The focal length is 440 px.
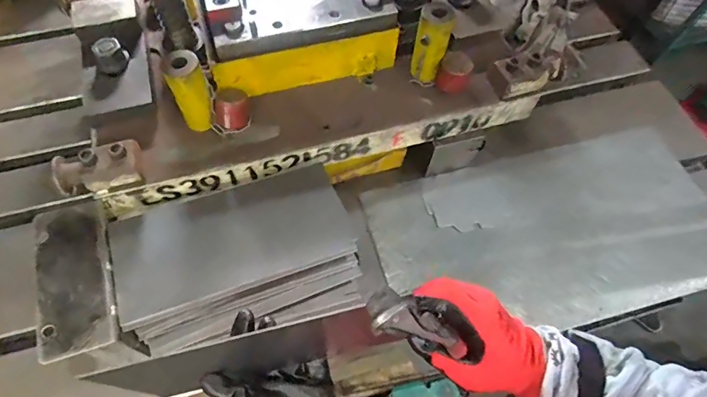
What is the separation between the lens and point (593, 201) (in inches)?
25.94

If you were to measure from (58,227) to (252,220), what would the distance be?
0.208m

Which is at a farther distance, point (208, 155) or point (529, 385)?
point (208, 155)

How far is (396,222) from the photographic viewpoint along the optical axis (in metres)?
0.638

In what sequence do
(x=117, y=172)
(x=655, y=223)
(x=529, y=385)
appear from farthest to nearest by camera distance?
(x=655, y=223) → (x=117, y=172) → (x=529, y=385)

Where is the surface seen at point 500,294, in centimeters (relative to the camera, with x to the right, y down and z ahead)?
(19.8, 13.0, 60.1)

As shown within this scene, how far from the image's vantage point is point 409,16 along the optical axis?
62.2 cm

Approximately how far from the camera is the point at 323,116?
0.573 m

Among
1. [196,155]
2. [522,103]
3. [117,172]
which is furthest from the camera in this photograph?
[522,103]

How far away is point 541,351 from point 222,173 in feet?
1.263

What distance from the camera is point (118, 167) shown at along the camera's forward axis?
476 mm

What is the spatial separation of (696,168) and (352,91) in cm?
59.5

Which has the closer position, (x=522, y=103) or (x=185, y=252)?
(x=185, y=252)

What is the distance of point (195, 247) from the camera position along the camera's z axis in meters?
0.493

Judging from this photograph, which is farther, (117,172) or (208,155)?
(208,155)

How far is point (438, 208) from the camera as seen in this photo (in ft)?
2.124

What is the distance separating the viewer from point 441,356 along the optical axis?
0.360m

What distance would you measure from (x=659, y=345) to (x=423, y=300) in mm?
1737

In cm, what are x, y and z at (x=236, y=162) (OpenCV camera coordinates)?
(-14.5, -4.5, 53.9)

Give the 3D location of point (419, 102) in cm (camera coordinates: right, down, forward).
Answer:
(8.6, -12.6, 57.9)

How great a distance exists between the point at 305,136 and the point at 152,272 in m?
0.237

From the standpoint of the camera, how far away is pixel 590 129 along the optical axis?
768mm

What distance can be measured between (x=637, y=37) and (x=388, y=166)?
2176 mm
